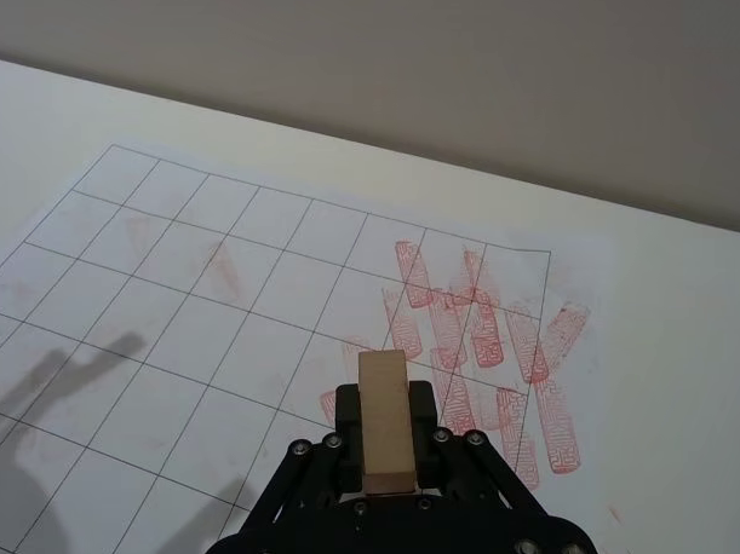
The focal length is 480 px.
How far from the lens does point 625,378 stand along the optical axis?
0.643 ft

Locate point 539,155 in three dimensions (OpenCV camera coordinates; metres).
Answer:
(0.094, -0.067, 0.263)

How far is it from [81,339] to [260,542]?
155 mm

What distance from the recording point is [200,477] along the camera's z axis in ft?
0.61

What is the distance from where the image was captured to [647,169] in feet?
0.81

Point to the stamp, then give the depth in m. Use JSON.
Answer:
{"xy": [385, 416], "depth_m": 0.159}

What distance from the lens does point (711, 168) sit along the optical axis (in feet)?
0.77

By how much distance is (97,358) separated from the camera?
21.0 cm

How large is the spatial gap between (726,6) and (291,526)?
0.24m

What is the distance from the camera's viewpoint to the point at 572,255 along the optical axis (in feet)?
0.72

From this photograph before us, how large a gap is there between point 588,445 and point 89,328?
221 millimetres

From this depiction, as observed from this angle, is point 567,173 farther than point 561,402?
Yes

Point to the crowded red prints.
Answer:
[481,339]

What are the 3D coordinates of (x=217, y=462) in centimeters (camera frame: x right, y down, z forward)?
(-6.1, 7.4, 18.9)

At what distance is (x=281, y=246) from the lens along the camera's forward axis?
0.23 meters

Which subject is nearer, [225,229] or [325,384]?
[325,384]

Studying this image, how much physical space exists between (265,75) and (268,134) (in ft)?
0.16

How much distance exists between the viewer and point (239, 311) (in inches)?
8.44

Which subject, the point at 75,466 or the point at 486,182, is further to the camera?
the point at 486,182
